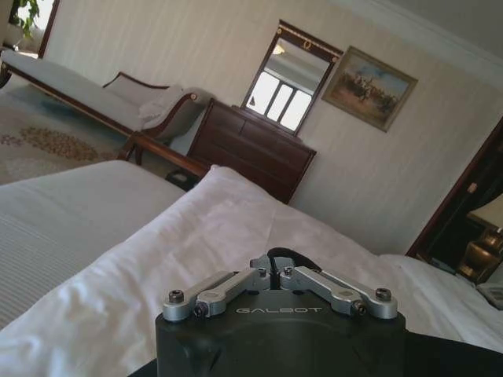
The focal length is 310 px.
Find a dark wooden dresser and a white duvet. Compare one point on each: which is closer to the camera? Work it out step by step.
Dark wooden dresser: at (231, 139), depth ≈ 298.2 cm
White duvet: at (89, 327), depth ≈ 41.3 cm
Depths: 41.3 < 298.2
Closer: white duvet
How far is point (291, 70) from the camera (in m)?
3.189
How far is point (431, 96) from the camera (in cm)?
313.8
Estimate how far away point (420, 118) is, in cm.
319.4
